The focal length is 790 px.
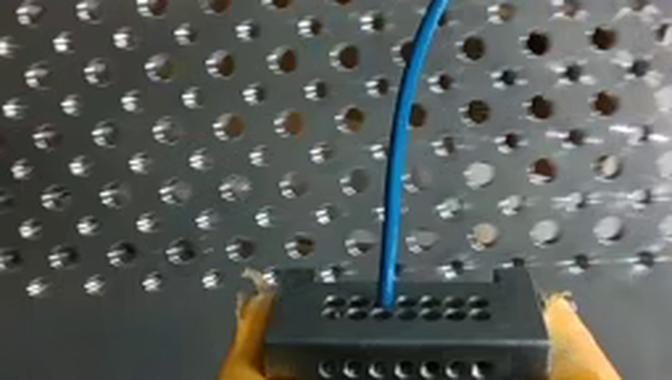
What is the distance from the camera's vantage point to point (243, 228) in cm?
26.3

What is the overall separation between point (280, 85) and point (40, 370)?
0.419 feet

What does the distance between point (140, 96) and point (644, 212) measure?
16.5 cm

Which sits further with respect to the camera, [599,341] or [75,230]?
[75,230]

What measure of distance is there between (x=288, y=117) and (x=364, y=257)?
0.051 meters

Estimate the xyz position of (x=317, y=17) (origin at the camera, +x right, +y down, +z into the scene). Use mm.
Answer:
(-6, -54, 253)

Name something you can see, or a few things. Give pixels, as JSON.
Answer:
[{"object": "connector", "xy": [407, 336]}]

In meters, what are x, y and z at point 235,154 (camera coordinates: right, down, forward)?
(-0.032, -0.011, 0.261)

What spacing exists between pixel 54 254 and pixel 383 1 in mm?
138

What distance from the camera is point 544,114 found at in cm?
24.9

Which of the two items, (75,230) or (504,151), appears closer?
(504,151)

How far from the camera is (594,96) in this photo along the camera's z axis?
244mm

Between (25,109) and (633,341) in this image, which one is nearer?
(633,341)

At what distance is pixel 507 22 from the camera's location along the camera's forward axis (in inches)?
9.65

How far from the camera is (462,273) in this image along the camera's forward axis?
9.99 inches

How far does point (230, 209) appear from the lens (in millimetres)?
263

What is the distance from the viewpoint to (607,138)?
0.243 m

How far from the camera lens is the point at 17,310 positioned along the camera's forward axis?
0.277 meters
